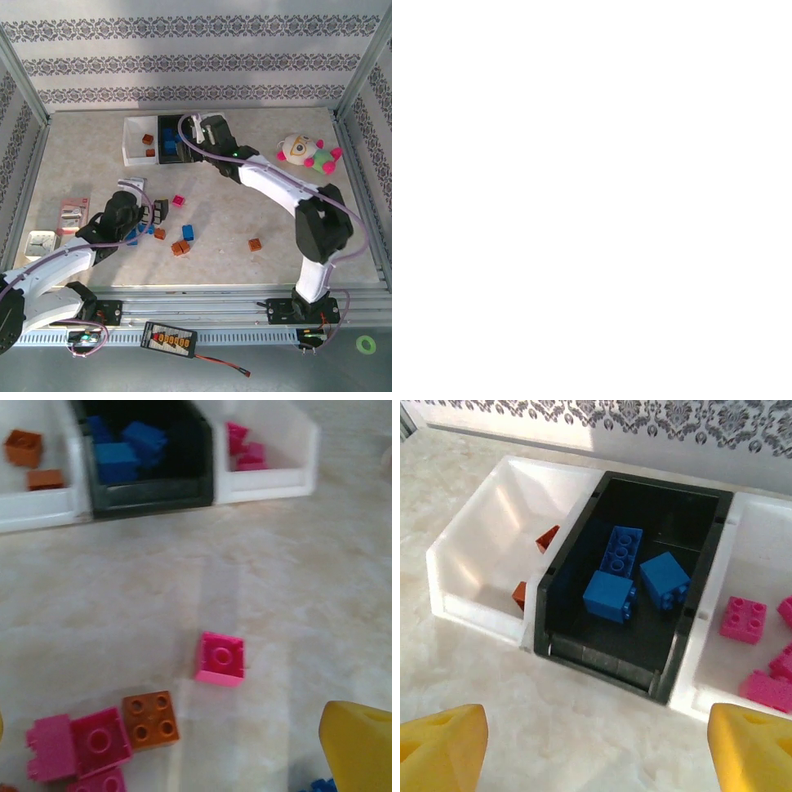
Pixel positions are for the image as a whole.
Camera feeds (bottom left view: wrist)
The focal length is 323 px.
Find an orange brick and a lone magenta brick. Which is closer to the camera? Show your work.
Orange brick: at (152, 718), depth ≈ 19.9 cm
Lone magenta brick: at (219, 659), depth ≈ 23.1 cm
Depths: 19.9 < 23.1
Answer: orange brick
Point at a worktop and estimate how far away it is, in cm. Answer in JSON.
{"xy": [326, 587], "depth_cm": 31.1}
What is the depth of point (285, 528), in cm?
35.0
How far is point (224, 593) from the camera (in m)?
0.29
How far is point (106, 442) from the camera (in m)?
0.34
